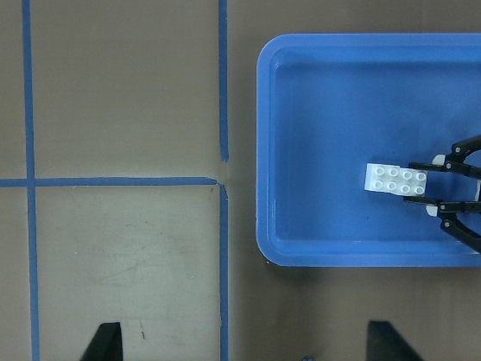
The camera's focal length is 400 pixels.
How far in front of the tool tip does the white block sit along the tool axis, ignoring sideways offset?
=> About 0.313 m.
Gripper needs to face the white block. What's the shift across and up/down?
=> Right 0.194 m; up 0.025 m.
